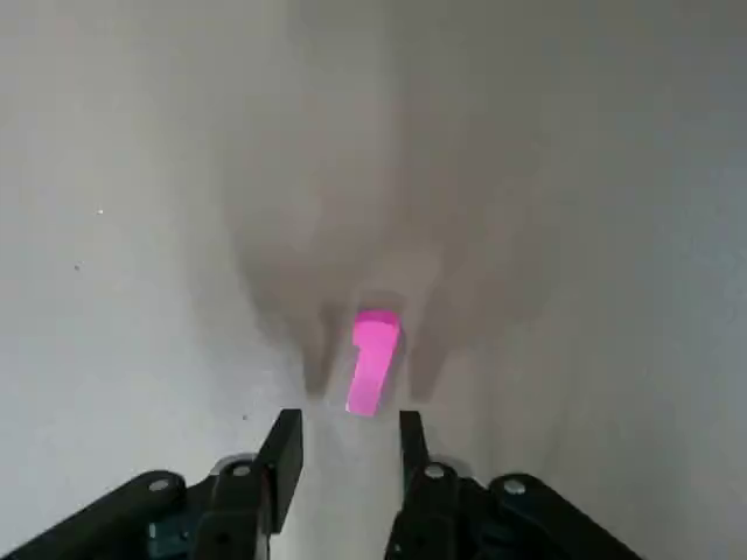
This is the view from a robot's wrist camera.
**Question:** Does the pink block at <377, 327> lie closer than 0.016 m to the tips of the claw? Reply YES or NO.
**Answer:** NO.

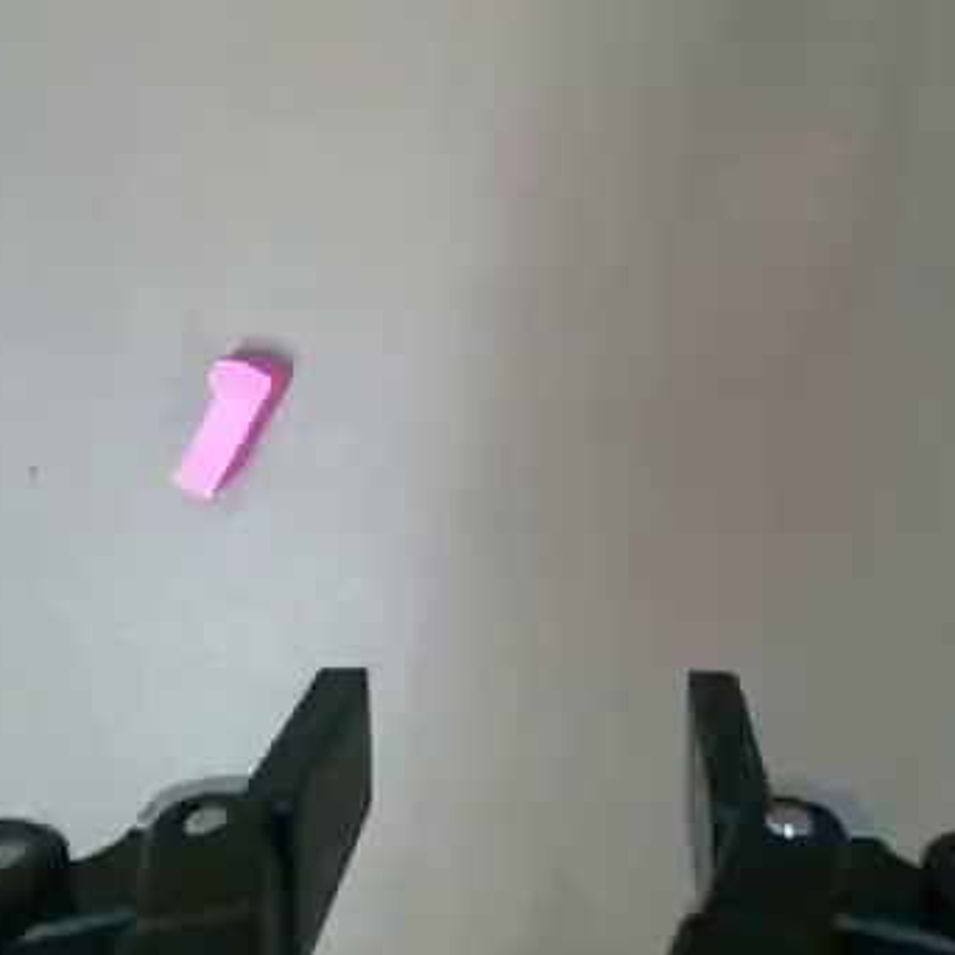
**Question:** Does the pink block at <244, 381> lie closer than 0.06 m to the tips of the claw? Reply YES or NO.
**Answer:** NO.

